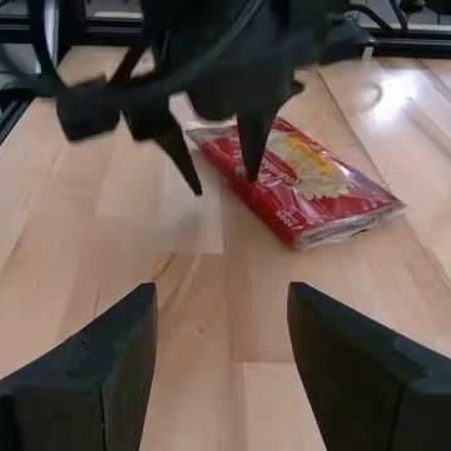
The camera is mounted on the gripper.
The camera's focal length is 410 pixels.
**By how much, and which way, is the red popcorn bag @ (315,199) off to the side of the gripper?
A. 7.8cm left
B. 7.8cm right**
B

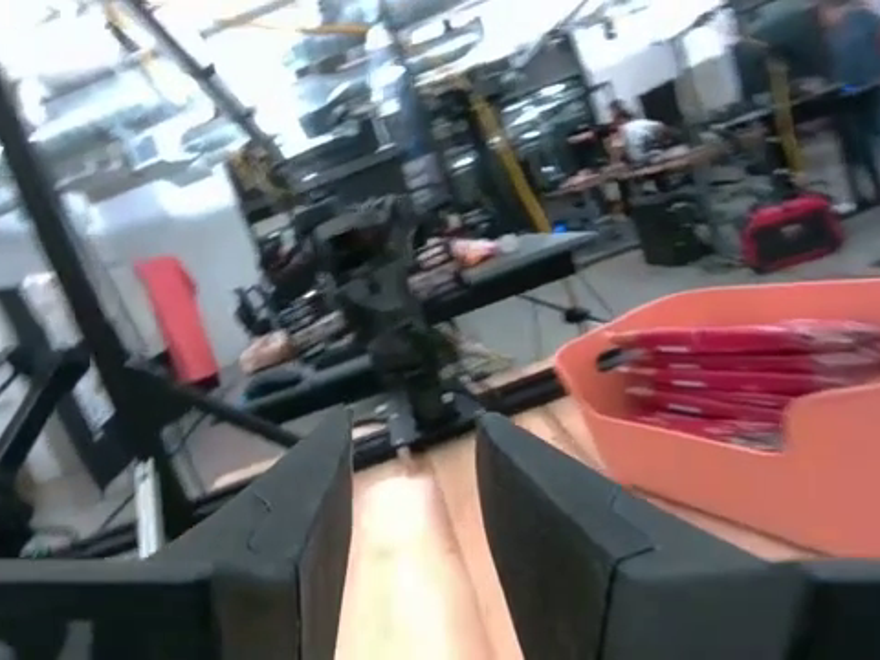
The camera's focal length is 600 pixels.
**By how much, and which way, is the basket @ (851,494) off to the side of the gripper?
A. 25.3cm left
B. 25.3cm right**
B

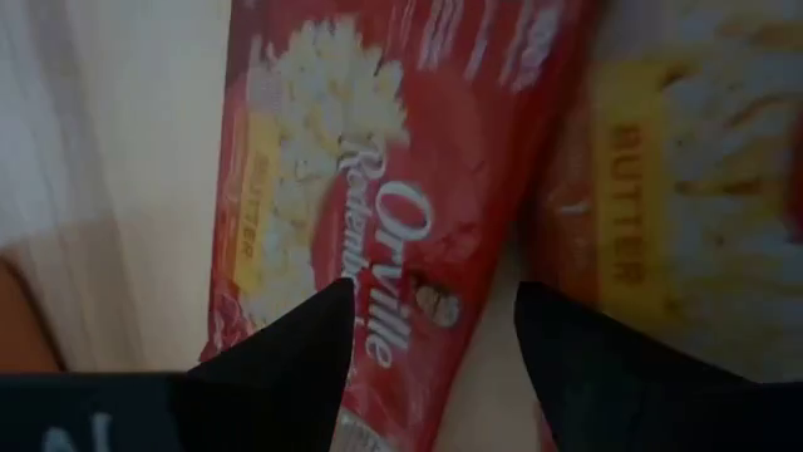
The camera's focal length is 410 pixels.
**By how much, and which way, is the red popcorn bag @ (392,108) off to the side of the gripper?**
1.3cm left

